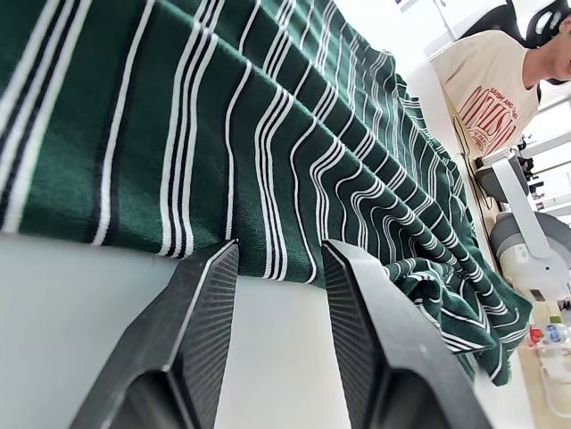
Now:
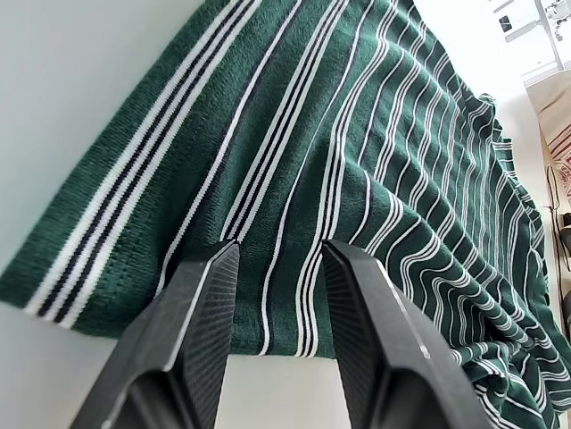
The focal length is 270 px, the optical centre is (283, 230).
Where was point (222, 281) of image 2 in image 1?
on the gripper
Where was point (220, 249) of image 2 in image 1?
on the gripper
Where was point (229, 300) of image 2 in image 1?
on the gripper
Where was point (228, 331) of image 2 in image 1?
on the gripper
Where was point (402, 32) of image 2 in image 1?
out of view
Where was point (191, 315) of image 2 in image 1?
on the gripper
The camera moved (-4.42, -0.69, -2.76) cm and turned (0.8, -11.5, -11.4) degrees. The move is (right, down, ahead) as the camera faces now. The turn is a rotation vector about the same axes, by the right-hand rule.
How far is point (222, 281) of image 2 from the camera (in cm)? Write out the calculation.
Same point in image 1: it moves with the camera, so can't triangulate
Depth ≈ 7.5 cm
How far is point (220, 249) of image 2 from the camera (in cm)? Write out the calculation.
Same point in image 1: it moves with the camera, so can't triangulate
Depth ≈ 8.0 cm
